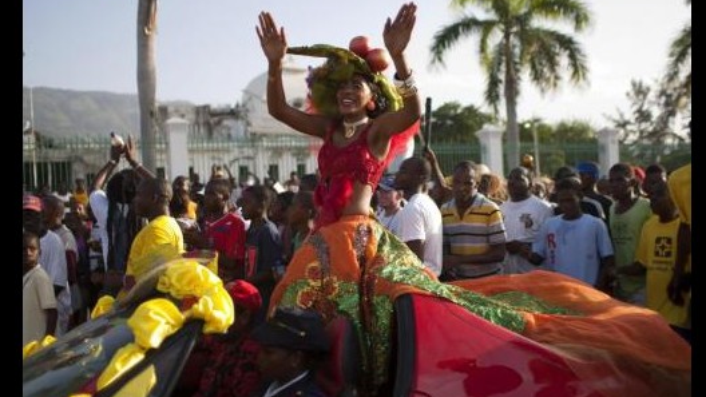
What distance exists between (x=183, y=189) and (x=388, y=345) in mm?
5260

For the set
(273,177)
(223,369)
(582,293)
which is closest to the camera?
(223,369)

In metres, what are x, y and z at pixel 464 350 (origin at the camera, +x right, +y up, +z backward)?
(0.44, -0.61, -3.51)

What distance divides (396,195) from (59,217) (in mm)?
2824

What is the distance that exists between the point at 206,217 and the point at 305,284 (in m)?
2.66

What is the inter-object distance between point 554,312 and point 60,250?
403 cm

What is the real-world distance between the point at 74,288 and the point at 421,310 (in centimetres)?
454

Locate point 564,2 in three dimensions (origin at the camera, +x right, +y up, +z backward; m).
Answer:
(5.11, 4.74, -21.27)

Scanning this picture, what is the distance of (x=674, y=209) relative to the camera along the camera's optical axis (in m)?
5.46

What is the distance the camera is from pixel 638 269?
5.87m

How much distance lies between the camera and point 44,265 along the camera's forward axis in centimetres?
654

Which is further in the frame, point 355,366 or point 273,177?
point 273,177

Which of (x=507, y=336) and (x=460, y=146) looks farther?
(x=460, y=146)

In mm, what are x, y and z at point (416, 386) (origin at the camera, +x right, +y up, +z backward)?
(247, -732, -3425)

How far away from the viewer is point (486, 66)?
2165 centimetres

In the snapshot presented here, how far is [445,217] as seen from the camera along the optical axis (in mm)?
6540

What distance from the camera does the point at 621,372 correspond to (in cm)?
360

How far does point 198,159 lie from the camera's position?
1844cm

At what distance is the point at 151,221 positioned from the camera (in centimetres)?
550

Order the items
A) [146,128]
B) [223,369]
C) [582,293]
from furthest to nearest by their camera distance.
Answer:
[146,128], [582,293], [223,369]

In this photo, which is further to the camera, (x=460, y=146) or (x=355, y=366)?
(x=460, y=146)

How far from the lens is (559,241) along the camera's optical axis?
20.3 feet

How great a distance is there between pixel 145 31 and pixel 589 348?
41.1ft
